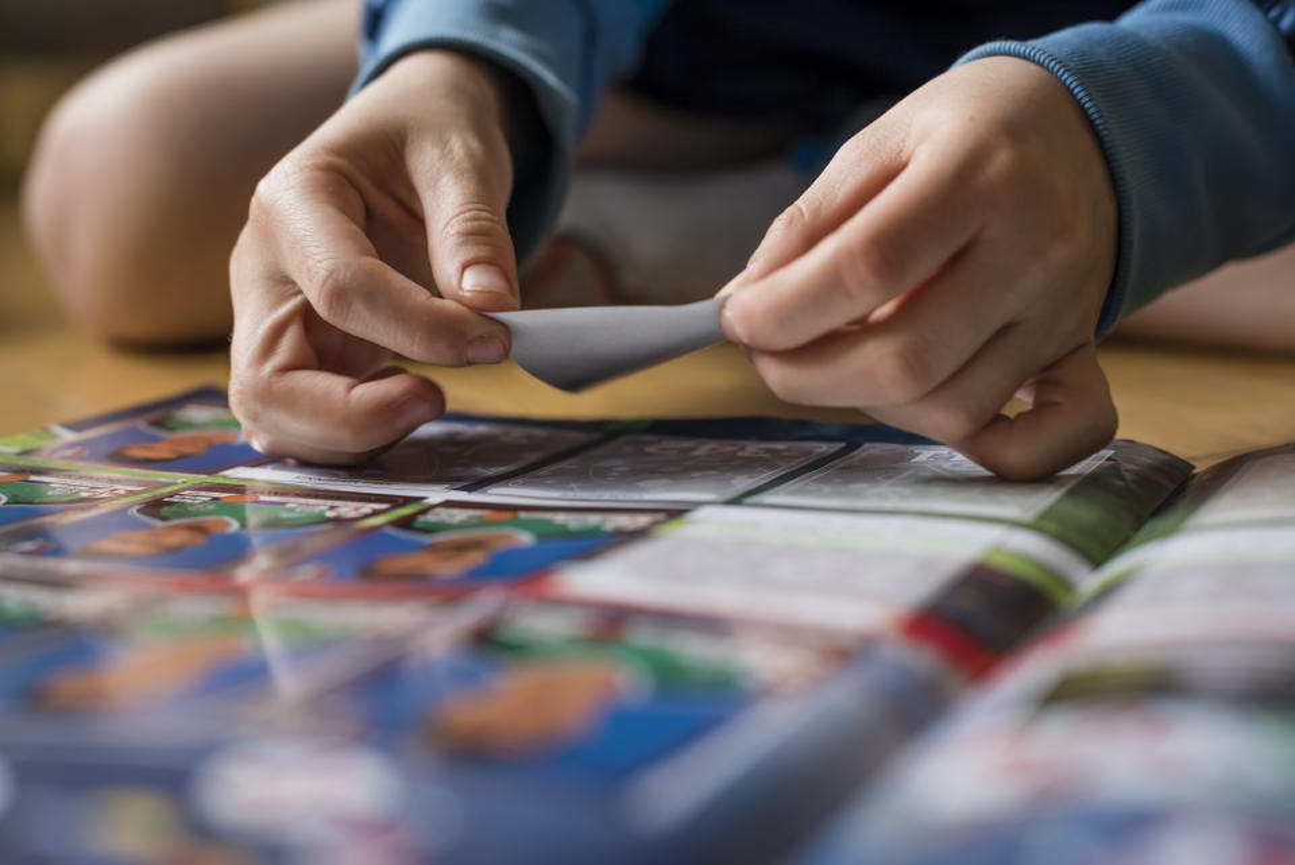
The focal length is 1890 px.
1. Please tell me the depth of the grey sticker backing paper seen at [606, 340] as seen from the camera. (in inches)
15.2 in.
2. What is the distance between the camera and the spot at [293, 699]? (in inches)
11.3 in.
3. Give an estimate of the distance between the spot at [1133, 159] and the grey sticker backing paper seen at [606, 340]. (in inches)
4.6 in.
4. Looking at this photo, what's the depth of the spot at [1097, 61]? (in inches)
15.7 in.
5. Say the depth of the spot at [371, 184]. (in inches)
17.2 in.
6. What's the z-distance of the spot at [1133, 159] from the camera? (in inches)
15.6 in.
